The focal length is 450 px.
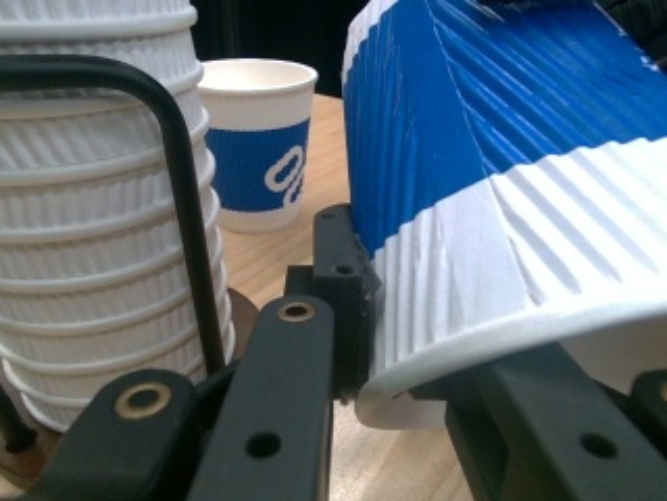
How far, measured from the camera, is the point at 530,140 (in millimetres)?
74

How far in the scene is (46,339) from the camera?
0.128 m

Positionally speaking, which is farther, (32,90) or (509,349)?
(32,90)

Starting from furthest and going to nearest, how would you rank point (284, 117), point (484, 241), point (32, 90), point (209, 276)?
1. point (284, 117)
2. point (209, 276)
3. point (32, 90)
4. point (484, 241)

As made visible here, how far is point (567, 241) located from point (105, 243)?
10.7 cm

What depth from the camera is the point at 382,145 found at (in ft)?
0.317

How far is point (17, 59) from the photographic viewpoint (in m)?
0.087

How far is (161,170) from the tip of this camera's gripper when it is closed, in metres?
0.062

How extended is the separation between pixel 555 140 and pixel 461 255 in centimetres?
2.5

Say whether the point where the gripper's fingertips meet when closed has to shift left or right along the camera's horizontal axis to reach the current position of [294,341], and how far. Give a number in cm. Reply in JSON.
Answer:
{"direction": "left", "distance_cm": 1.8}

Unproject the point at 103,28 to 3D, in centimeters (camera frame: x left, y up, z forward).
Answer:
(4.8, 4.7, 9.6)

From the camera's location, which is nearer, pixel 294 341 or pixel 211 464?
pixel 211 464

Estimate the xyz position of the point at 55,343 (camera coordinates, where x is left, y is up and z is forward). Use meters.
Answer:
(0.079, -0.026, 0.129)

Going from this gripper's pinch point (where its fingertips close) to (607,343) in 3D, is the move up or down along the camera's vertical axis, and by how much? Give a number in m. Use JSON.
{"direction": "down", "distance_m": 0.023}

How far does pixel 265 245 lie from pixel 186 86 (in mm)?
157

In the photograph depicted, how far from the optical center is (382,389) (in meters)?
0.079

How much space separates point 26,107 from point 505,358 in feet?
0.346

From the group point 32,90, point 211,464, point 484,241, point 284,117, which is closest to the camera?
point 211,464

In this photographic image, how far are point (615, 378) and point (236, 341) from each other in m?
0.136

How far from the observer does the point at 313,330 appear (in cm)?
7.2

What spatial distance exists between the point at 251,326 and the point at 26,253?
10.0cm

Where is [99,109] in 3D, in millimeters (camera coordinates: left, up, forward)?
(53, 32, 102)

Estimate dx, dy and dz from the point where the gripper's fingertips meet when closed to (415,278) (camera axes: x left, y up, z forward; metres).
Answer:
(-0.002, -0.003, -0.034)

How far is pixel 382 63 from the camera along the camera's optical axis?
4.02 inches

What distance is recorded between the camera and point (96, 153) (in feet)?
0.351

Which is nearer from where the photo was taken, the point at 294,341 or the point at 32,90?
the point at 294,341

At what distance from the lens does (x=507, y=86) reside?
8.0 centimetres
